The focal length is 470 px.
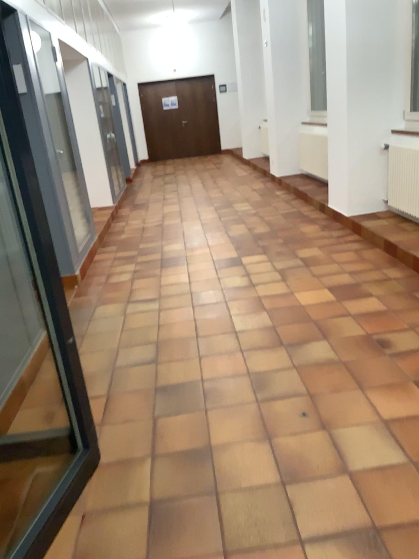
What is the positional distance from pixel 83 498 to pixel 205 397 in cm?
74

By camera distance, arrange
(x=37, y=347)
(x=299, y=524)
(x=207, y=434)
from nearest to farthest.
1. (x=299, y=524)
2. (x=207, y=434)
3. (x=37, y=347)

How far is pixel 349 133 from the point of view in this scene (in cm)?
461

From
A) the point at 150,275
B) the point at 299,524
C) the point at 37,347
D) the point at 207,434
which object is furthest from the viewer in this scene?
the point at 150,275

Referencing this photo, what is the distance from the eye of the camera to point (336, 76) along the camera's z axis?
4684 millimetres

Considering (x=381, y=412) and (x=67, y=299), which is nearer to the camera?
(x=381, y=412)

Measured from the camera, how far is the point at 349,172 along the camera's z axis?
4.73 m

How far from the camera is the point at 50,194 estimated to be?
383cm

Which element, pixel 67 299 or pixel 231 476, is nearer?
pixel 231 476

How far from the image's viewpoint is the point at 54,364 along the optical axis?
1.76m

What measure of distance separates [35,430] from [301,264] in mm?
2509

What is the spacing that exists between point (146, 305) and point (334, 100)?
3.01m

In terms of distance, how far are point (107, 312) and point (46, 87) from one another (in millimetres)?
1958

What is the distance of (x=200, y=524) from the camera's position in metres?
1.63

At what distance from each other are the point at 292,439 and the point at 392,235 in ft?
9.24

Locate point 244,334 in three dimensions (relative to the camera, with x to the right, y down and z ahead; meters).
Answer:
(0.22, 0.38, 2.90)

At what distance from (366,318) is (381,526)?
156 centimetres

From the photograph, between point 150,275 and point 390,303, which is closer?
point 390,303

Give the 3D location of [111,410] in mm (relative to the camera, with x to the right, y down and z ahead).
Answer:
(-472, 665, 2273)

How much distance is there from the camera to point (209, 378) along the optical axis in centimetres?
247

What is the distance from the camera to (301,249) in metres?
4.32

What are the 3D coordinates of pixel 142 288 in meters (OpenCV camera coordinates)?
(-0.55, 0.12, 3.86)

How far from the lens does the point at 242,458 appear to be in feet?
6.18
